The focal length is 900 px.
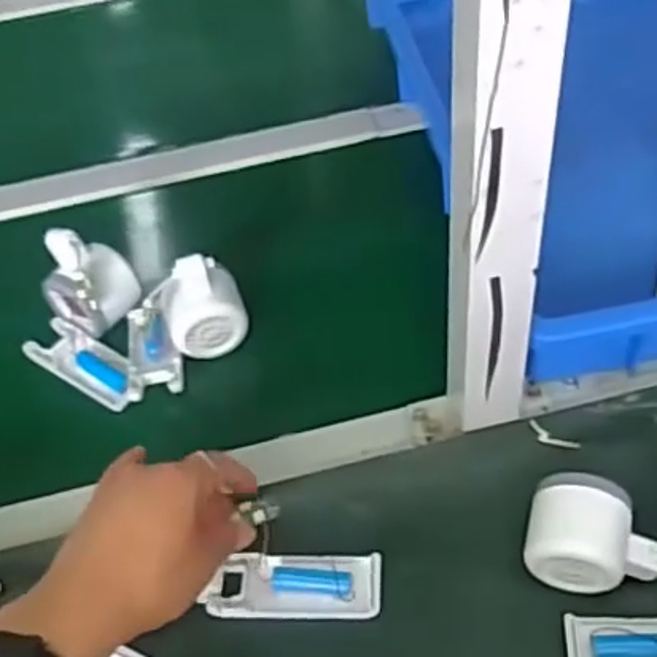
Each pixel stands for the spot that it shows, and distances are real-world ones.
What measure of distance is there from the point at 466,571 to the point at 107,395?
30.3cm

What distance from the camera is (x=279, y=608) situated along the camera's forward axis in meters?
0.55

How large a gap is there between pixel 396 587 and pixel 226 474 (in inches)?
5.01

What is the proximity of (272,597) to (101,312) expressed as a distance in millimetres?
274

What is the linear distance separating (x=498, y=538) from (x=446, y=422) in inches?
3.95

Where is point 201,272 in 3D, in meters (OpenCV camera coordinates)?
(-0.092, -0.039, 0.662)

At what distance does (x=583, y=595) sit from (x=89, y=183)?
63.6cm

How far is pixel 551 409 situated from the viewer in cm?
62.7

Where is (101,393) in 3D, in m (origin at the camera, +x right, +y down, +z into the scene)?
(-0.172, 0.051, 0.689)

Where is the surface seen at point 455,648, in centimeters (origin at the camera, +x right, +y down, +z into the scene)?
(7.5, 18.9, 52.0)

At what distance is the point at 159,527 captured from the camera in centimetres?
44.9

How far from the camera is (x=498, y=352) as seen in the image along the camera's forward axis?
1.816ft

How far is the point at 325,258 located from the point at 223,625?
0.49 meters

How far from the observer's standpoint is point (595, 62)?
3.276 feet

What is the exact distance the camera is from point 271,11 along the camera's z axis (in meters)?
1.21

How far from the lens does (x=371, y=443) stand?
62.0cm

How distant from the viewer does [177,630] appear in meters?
0.55

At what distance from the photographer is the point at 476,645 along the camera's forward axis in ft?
1.70
